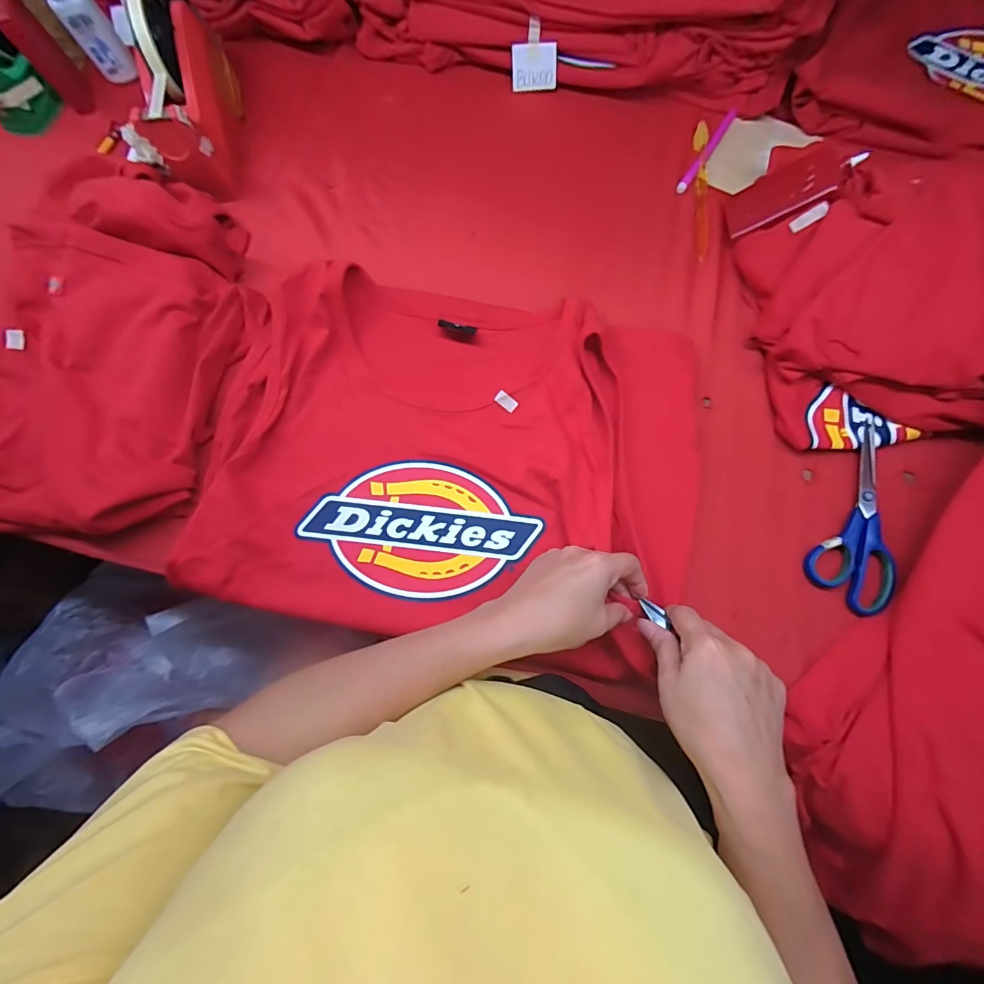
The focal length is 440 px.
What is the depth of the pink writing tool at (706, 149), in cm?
53.1
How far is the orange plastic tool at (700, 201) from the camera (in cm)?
51.6
